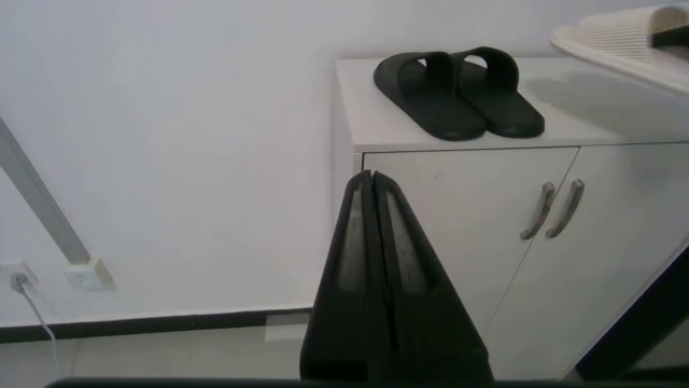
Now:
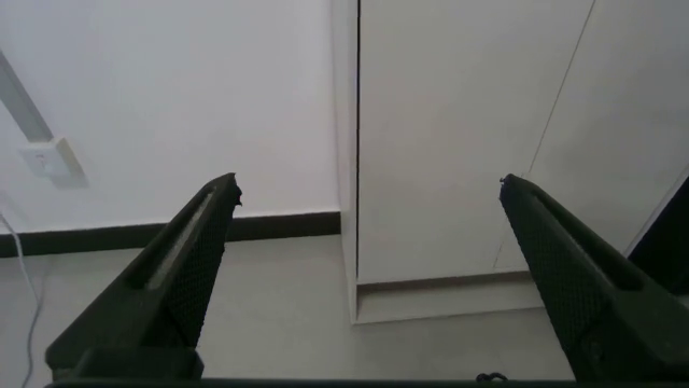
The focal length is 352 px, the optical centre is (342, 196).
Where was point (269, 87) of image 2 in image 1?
[277, 229]
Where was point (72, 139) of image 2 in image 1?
[107, 258]
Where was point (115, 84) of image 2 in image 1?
[148, 226]
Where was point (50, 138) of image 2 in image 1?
[88, 260]
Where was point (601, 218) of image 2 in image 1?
[532, 357]
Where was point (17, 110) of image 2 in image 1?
[64, 246]
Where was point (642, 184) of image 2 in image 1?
[561, 342]
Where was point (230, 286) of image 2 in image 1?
[236, 373]
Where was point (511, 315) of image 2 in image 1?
out of view
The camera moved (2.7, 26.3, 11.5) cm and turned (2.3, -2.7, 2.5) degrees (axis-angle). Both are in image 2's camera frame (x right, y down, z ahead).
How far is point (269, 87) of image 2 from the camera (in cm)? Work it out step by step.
Same point in image 1: (277, 229)
Lens distortion: small
Corrected for the turn = (277, 229) rotated by (-2.3, 2.7, -2.5) degrees = (296, 245)
Disparity in y = 245 − 87 = 158 px
Pixels from centre = 245 − 196 = 49 px
Depth = (focal length × move down − pixels from centre × move ahead) ÷ disparity = (352 × 26.3 − 49 × 11.5) ÷ 158 = (9257.6 − 563.5) ÷ 158 = 8694.1 ÷ 158 = 55.0 cm
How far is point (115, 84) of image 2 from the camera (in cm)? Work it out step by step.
Same point in image 1: (148, 226)
Lens distortion: small
Corrected for the turn = (148, 226) rotated by (-2.3, 2.7, -2.5) degrees = (170, 247)
Disparity in y = 247 − 84 = 163 px
Pixels from centre = 247 − 196 = 51 px
Depth = (focal length × move down − pixels from centre × move ahead) ÷ disparity = (352 × 26.3 − 51 × 11.5) ÷ 163 = (9257.6 − 586.5) ÷ 163 = 8671.1 ÷ 163 = 53.2 cm
